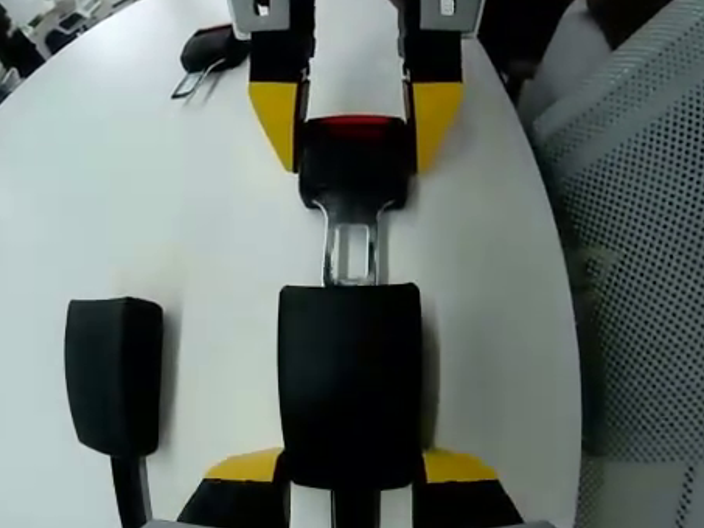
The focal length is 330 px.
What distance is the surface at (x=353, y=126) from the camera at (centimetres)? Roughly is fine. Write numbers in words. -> Fourteen centimetres
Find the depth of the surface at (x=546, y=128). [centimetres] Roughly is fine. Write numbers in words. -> Sixteen centimetres
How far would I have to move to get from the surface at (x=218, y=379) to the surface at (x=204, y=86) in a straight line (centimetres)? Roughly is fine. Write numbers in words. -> Twenty centimetres
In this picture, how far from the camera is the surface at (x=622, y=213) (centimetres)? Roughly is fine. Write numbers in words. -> Twelve centimetres
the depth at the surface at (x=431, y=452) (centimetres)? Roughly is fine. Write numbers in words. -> Ten centimetres
